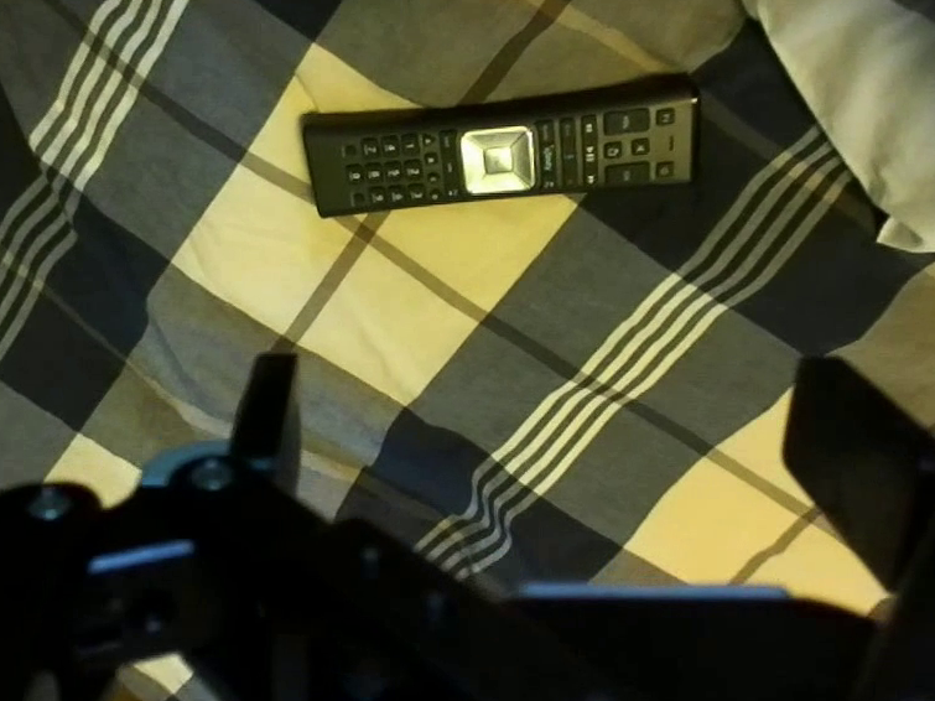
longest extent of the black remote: 0.19 m
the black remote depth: 0.45 m
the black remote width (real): 0.05 m
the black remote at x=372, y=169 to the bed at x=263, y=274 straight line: 0.09 m
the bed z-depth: 0.50 m
